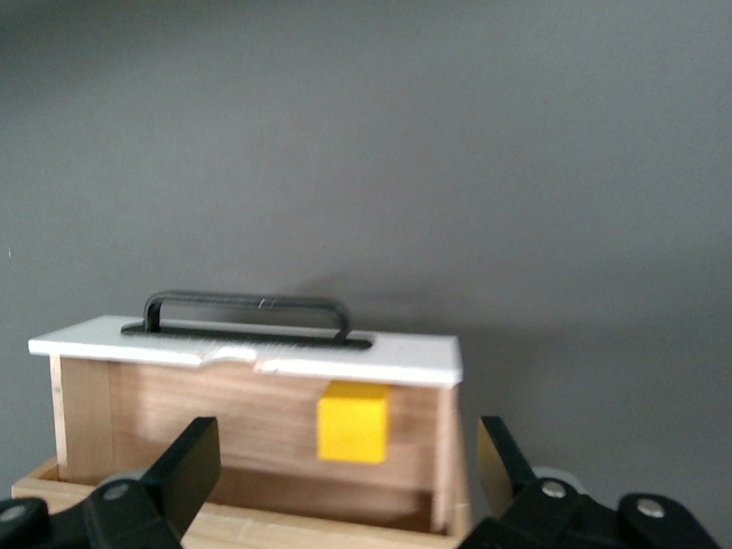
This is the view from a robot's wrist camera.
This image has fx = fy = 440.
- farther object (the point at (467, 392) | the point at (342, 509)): The point at (467, 392).
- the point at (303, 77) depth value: 44.7 cm.
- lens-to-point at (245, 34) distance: 44.6 cm.
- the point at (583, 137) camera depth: 42.7 cm.
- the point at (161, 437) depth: 39.3 cm.
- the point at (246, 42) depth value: 44.8 cm.
